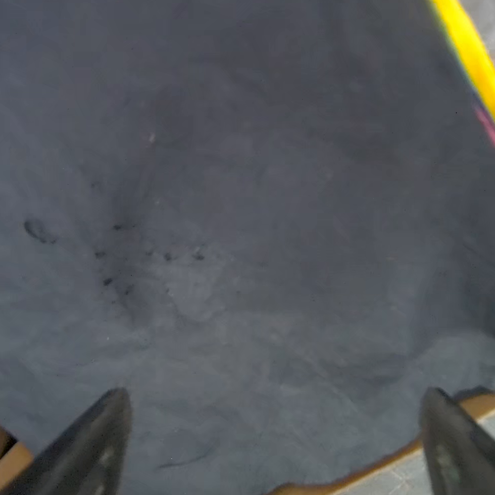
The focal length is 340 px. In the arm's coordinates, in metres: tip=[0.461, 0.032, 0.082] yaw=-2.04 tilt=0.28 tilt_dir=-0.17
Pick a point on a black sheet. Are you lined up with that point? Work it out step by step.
Black sheet: pixel (142, 163)
Going straight down, the gripper lands at: (277, 374)
Gap right in the image ~ -0.038 m
Gap up in the image ~ 0.064 m
Image right, in the arm's axes = (cos(yaw), sin(yaw)) = (cos(-2.04), sin(-2.04)) = (-0.452, -0.892)
Image up, in the arm's axes = (-sin(yaw), cos(yaw)) = (0.892, -0.452)
Move = gap right * image right + gap up * image up = -0.038 * (-0.452, -0.892) + 0.064 * (0.892, -0.452) = (0.074, 0.005) m
New position = tip + move = (0.461, 0.032) + (0.074, 0.005) = (0.535, 0.037) m
Length of the move = sqrt(0.074**2 + 0.005**2) = 0.074 m
Lined up (within 0.02 m)? 0.074 >= 0.02, so no
